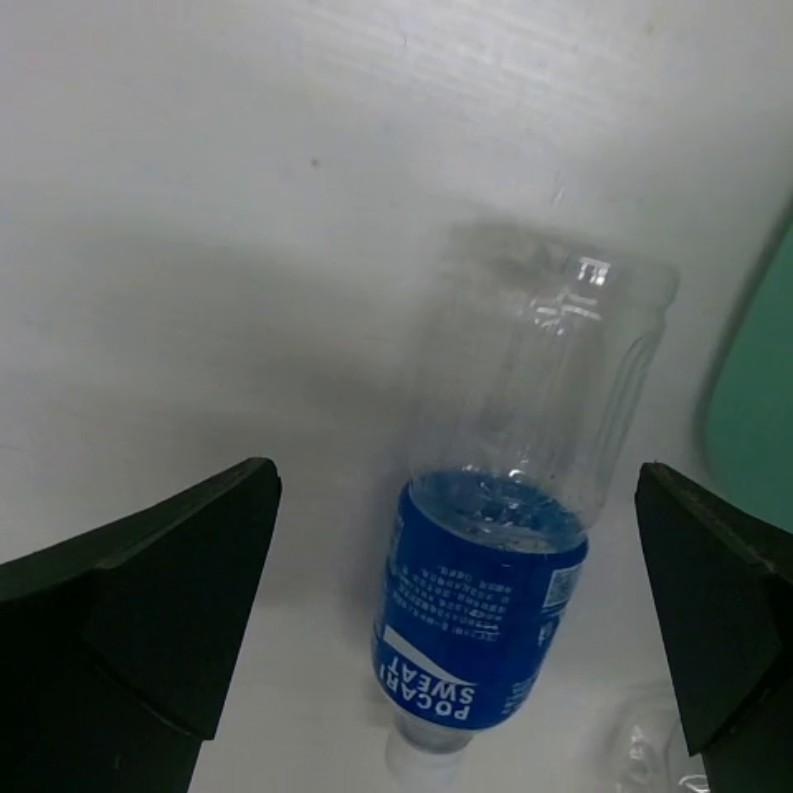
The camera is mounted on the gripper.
Which side of the fingers is the blue label seen at column 498, row 595 on, and how far over? Answer in centimetres. Answer: 1.2 cm right.
